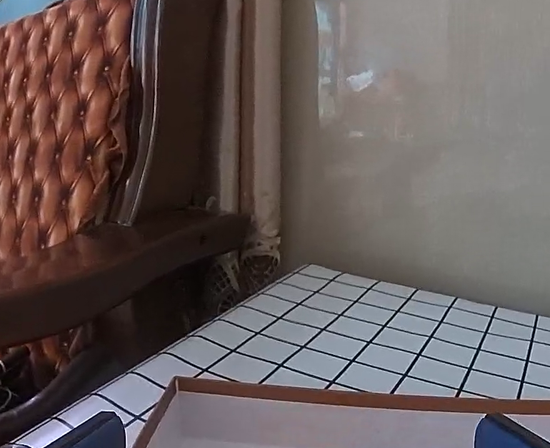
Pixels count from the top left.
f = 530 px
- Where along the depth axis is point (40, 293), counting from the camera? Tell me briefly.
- Relative to the camera, point (40, 293) sits at a depth of 39.5cm.
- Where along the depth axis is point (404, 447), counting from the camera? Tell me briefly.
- Relative to the camera, point (404, 447) sits at a depth of 30.6cm.
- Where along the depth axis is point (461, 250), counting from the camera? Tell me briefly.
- Relative to the camera, point (461, 250) sits at a depth of 59.6cm.
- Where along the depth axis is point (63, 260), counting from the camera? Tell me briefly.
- Relative to the camera, point (63, 260) sits at a depth of 45.9cm.
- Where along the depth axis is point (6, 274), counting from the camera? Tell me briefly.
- Relative to the camera, point (6, 274) sits at a depth of 41.3cm.
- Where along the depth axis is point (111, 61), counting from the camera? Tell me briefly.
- Relative to the camera, point (111, 61) sits at a depth of 57.6cm.
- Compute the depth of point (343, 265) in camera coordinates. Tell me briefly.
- The depth of point (343, 265) is 68.3cm.
